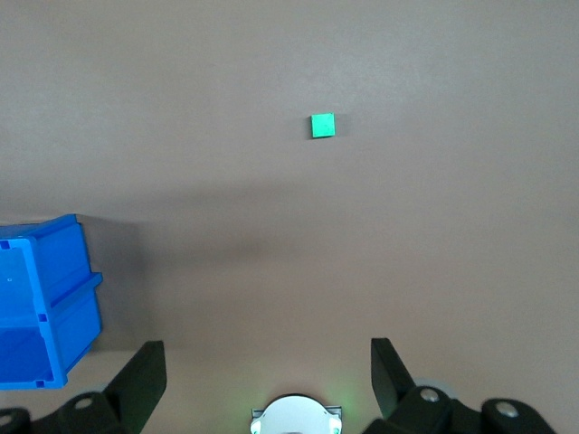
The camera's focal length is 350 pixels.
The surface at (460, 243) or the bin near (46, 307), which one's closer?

bin near (46, 307)

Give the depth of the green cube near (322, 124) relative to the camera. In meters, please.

0.550

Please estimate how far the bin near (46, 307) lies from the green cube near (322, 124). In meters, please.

0.501

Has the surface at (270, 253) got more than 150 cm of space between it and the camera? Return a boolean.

false

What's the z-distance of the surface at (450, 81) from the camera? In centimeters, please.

55.5

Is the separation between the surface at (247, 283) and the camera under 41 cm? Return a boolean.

false

